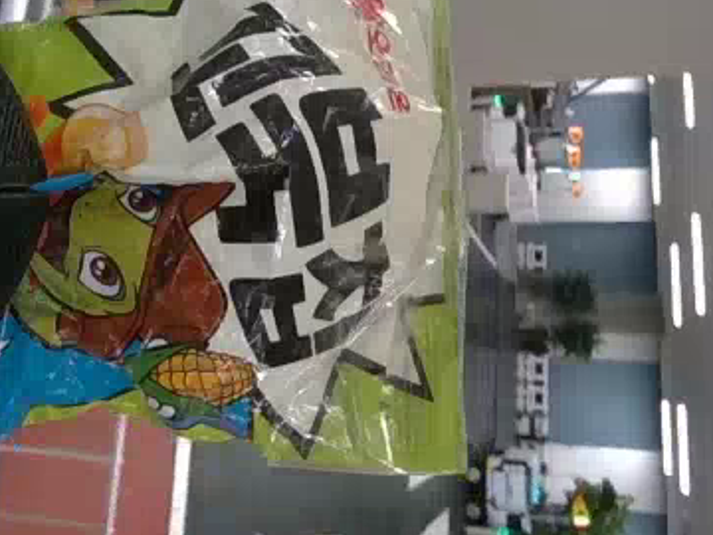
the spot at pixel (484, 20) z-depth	189.4 centimetres.
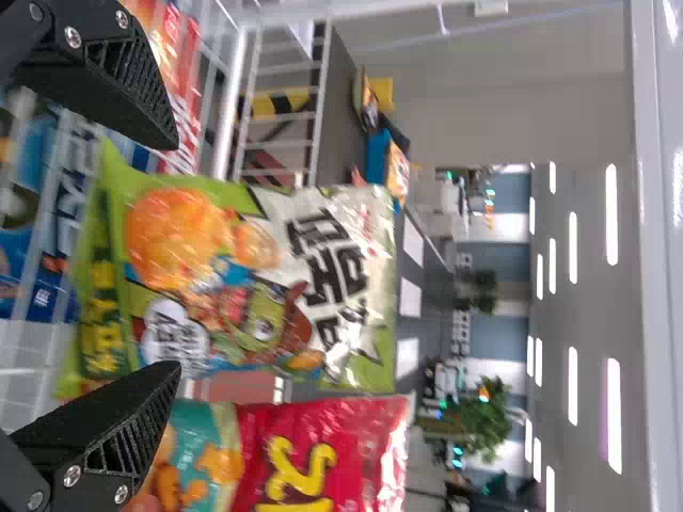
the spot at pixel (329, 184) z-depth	118.4 centimetres.
